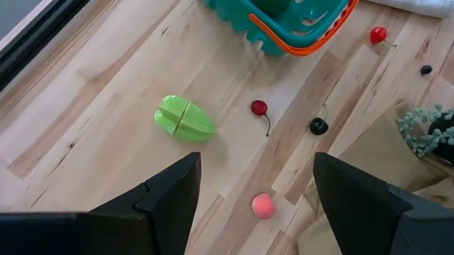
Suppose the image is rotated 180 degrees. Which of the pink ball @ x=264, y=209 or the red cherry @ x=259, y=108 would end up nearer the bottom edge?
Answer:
The red cherry.
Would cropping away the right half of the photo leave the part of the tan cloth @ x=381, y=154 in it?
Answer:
No.
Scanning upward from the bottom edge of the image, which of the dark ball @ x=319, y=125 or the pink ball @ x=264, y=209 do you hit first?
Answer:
The pink ball.
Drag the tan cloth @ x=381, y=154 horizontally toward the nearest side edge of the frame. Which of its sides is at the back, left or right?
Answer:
Left.
